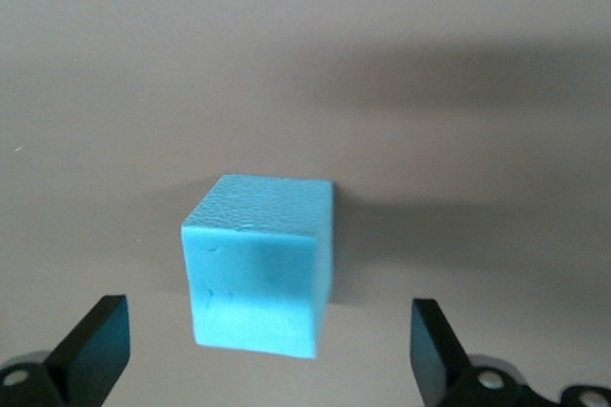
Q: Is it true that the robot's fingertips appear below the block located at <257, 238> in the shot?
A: yes
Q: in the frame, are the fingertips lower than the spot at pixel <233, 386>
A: no
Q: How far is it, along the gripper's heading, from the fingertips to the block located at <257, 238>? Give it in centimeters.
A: 4.4 centimeters
